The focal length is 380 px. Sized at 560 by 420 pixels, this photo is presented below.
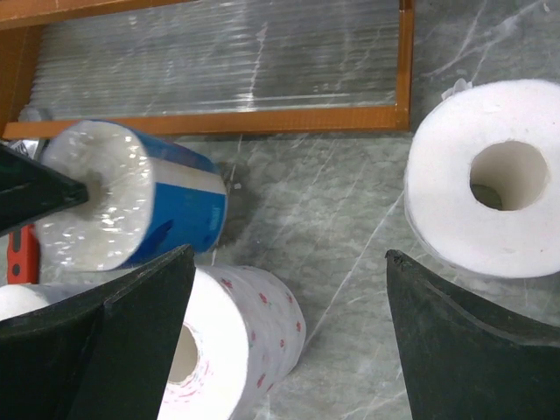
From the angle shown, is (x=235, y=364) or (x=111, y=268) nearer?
(x=235, y=364)

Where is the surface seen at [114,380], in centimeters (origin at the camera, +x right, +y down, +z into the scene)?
(-3.9, 4.0, 9.1)

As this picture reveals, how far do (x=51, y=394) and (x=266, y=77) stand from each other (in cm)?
36.3

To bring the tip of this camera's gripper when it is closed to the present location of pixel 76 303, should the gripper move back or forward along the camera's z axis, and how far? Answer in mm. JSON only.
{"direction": "back", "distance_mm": 56}

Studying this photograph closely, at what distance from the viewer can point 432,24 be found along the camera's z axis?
13.28 inches

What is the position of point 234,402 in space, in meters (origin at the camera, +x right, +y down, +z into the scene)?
(-0.028, 0.117, 0.232)

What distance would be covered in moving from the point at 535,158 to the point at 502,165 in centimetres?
2.1

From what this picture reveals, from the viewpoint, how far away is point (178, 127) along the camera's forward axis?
0.398 metres

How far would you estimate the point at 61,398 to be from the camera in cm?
7.2

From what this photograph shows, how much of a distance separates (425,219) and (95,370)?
175 mm

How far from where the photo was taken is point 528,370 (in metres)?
0.052

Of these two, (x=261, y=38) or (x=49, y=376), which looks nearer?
(x=49, y=376)

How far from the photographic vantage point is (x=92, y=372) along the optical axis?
8.2cm

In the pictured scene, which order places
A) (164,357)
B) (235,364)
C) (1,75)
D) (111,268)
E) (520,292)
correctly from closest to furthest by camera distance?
(164,357), (235,364), (111,268), (520,292), (1,75)

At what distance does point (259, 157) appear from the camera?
38.0 centimetres

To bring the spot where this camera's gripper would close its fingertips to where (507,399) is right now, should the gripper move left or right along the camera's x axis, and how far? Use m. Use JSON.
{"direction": "right", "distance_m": 0.034}

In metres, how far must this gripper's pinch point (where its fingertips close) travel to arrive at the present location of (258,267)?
0.218

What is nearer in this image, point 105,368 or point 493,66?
point 105,368

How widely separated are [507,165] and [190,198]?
20.9 centimetres

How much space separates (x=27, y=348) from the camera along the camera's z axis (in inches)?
2.51

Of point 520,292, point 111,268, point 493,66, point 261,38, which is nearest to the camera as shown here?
point 111,268

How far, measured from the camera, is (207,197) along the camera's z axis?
0.297 meters

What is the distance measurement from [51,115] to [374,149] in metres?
0.408

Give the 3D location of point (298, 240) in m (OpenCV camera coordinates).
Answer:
(0.018, 0.028, 0.353)

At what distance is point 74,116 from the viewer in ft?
1.566

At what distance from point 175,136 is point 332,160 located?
17.2 cm

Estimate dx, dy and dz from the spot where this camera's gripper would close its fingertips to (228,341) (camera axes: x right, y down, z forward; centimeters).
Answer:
(-3.5, 6.4, 8.9)
